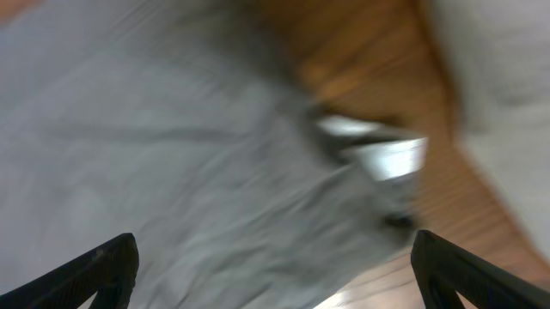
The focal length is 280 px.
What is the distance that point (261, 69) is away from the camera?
0.208 meters

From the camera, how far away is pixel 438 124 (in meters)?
0.206

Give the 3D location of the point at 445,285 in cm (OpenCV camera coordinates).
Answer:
(4.7, 3.6, 7.5)

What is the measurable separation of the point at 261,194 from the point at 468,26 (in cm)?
17.5

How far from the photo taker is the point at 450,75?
7.89 inches

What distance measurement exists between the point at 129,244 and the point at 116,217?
164 mm

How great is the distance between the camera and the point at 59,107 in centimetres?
22.2

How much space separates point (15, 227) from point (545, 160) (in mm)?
403

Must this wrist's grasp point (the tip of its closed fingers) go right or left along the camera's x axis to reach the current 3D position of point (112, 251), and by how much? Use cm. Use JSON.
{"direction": "left", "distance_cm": 4.9}

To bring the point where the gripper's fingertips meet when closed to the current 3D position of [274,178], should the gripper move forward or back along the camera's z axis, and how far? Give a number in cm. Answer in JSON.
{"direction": "forward", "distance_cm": 12.5}

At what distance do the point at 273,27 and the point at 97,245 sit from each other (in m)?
0.231

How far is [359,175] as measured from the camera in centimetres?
21.4

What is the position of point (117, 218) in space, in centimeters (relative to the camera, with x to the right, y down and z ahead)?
(-13.1, 5.5, 23.3)

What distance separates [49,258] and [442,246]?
301 mm

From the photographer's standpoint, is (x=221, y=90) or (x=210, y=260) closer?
(x=221, y=90)

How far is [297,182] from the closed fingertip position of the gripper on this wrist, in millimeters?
127

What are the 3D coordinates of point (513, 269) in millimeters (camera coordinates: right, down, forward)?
(190, 92, 218)

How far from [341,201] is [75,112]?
224 millimetres

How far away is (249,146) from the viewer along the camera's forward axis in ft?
0.715

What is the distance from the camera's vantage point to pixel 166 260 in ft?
0.775

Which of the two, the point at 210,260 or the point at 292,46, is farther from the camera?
the point at 210,260

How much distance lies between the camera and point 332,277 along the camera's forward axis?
0.229 meters

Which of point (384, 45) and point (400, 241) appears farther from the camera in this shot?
point (400, 241)

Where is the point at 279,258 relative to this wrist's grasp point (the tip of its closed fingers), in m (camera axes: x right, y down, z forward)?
(0.006, 0.052, 0.135)

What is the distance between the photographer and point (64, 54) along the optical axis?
216 millimetres
